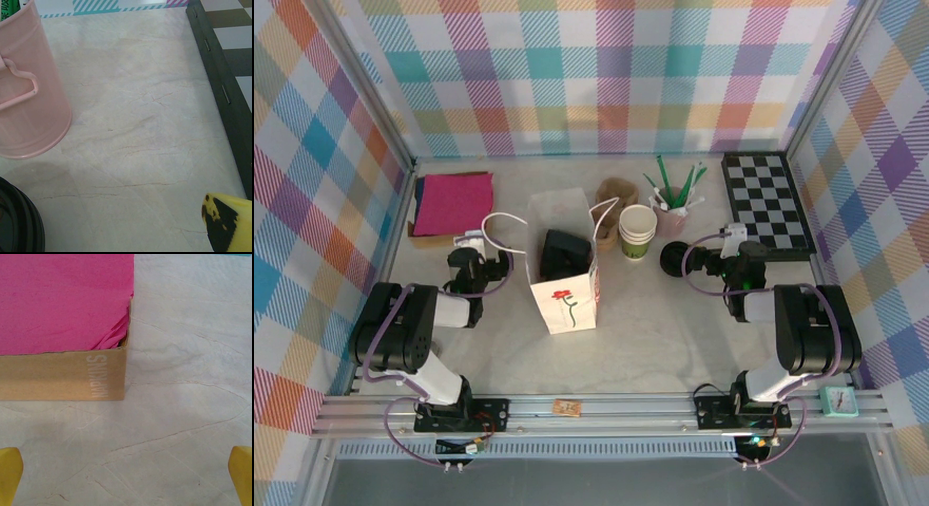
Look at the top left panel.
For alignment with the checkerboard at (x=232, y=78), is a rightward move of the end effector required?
Yes

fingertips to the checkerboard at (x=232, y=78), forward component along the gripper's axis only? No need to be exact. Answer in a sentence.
Moving straight along its axis, the tool tip reaches the level of the checkerboard at (x=232, y=78) after 101 millimetres.

